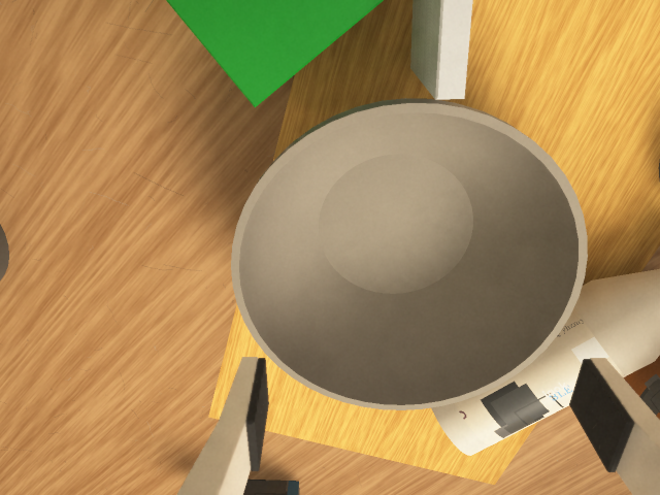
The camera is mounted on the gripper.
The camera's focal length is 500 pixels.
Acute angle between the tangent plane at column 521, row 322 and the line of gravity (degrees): 16 deg
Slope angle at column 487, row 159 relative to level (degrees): 46 deg
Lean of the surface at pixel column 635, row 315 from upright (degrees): 44 deg
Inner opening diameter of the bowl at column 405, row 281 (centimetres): 16.3 cm
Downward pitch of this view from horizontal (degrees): 63 deg
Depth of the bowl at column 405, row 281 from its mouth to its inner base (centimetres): 6.0 cm
